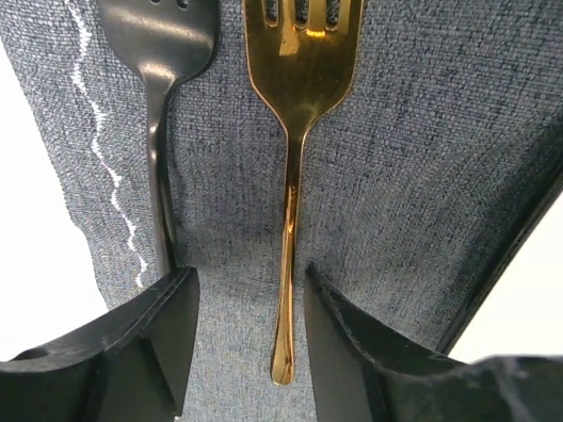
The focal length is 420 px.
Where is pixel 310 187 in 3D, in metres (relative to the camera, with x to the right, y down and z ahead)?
(0.008, -0.007, 0.118)

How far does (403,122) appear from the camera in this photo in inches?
3.89

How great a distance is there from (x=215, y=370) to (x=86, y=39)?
0.174 meters

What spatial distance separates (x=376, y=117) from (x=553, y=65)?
35mm

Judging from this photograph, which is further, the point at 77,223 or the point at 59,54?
the point at 77,223

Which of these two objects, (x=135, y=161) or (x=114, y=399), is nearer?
(x=114, y=399)

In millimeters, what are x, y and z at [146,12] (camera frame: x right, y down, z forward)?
(-29, -43, 91)

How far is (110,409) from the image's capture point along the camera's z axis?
0.224ft

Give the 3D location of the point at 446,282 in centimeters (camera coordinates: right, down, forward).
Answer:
(5.3, 2.3, 13.5)

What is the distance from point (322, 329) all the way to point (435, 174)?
48 millimetres

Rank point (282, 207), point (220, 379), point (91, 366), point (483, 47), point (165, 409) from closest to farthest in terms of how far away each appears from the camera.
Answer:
point (91, 366) < point (483, 47) < point (165, 409) < point (282, 207) < point (220, 379)

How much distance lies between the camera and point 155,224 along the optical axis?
140mm

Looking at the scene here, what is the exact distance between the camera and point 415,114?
0.097 meters

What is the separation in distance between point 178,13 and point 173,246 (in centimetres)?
8.0

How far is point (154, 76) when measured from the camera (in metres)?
0.101

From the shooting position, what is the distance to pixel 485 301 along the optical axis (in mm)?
123

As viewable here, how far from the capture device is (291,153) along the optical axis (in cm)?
11.0

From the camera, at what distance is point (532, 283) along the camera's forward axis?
0.115 metres

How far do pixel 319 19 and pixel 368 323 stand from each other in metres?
0.065

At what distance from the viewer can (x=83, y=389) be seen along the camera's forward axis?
0.192ft

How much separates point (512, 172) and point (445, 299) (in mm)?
56

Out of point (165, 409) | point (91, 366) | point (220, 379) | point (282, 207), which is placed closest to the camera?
point (91, 366)

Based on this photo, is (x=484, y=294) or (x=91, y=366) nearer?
(x=91, y=366)
